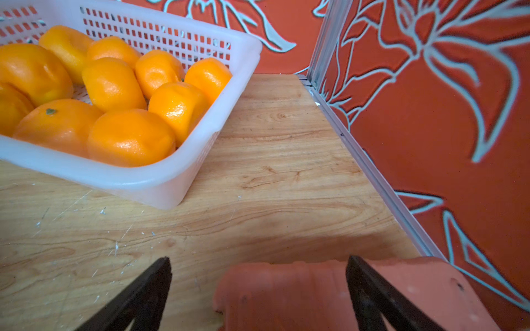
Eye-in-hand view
<question>The gripper should point straight at the orange near (131,139). How far must it move in each in-plane direction?</question>
<answer>Left by 0.113 m and up by 0.031 m</answer>
<question>Please report the distance between the fingertips and the white basket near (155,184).</question>
<answer>About 0.071 m</answer>
